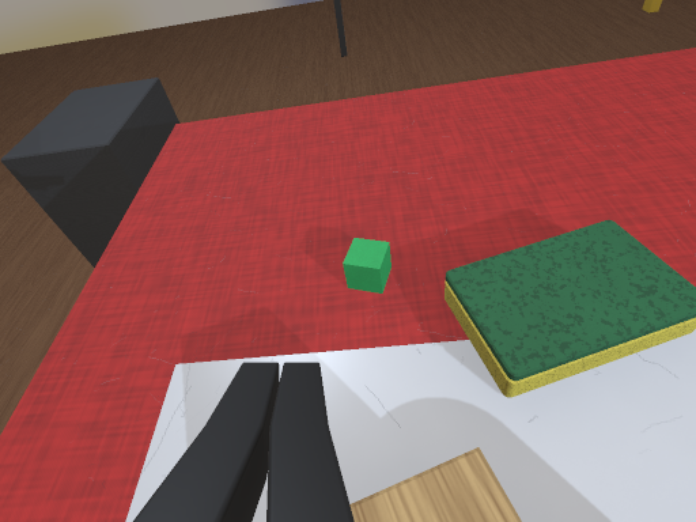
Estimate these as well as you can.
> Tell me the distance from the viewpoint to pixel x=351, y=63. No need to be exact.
104 inches
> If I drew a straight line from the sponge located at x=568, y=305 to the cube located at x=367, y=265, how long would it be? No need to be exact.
4 inches
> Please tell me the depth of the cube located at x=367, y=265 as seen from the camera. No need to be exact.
9 inches
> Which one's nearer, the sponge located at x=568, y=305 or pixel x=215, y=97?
the sponge located at x=568, y=305
